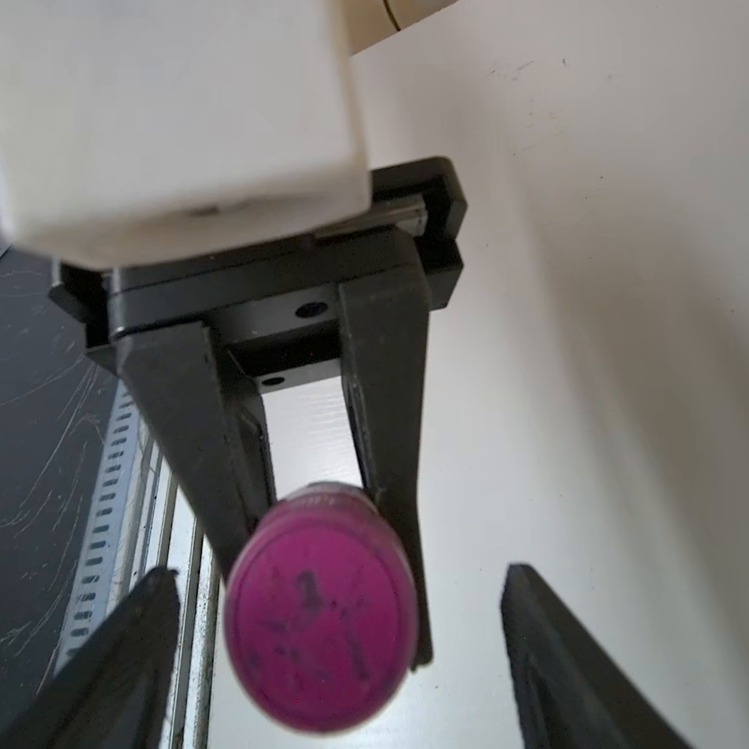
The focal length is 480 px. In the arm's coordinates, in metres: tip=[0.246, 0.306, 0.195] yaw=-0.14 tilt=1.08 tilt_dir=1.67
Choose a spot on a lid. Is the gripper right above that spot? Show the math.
Lid: at (321, 638)
Where the gripper would land: (333, 600)
Gap right in the image ≈ 0.003 m
Gap up in the image ≈ -0.007 m
Image right, in the arm's axes = (cos(yaw), sin(yaw)) = (cos(-0.14), sin(-0.14)) = (0.990, -0.140)
Image up, in the arm's axes = (-sin(yaw), cos(yaw)) = (0.140, 0.990)
Move = gap right × image right + gap up × image up = 0.003 × (0.990, -0.140) + (-0.007) × (0.140, 0.990) = (0.002, -0.007) m
New position = tip + move = (0.246, 0.306) + (0.002, -0.007) = (0.248, 0.299) m
Length of the move = √(0.002² + (-0.007)²) = 0.007 m
Lined up (within 0.02 m)? 0.007 < 0.02, so yes
